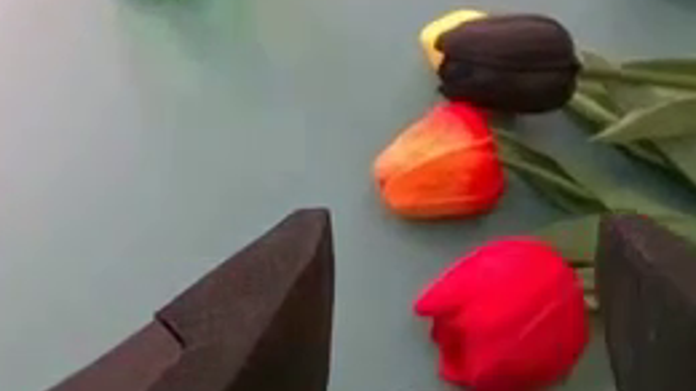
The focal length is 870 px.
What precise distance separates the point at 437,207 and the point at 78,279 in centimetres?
11.6

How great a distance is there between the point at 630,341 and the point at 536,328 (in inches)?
6.15

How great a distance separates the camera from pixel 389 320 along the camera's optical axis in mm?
272

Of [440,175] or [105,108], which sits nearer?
[440,175]

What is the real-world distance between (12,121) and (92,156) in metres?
0.038

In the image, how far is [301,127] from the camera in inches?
12.62

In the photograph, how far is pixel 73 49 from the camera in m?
0.348

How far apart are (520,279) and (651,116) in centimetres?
7.9

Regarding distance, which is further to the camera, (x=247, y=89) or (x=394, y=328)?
(x=247, y=89)

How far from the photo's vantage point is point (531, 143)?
31.0 cm

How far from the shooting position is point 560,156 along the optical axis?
12.00 inches

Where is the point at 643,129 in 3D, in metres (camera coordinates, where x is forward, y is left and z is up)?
(0.287, -0.100, 0.022)

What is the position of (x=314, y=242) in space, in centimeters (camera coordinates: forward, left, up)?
(9.4, 0.3, -0.5)

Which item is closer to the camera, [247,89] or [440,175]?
[440,175]

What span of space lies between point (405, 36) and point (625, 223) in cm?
25.9

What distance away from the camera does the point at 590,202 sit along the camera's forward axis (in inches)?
11.27

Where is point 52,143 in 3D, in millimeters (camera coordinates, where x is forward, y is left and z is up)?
(319, 106, 20)

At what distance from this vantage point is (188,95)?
331 millimetres

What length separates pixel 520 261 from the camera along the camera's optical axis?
0.258 m

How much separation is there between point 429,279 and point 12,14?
210mm

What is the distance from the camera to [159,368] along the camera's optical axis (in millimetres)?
67
